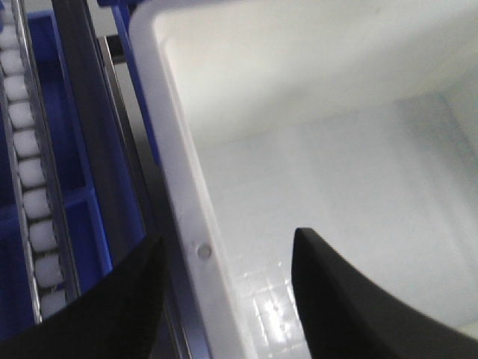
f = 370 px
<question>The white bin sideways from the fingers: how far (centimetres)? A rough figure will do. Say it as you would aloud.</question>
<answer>eleven centimetres to the right</answer>
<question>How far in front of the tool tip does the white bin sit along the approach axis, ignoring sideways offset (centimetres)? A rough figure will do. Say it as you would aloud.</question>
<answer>thirty-two centimetres</answer>
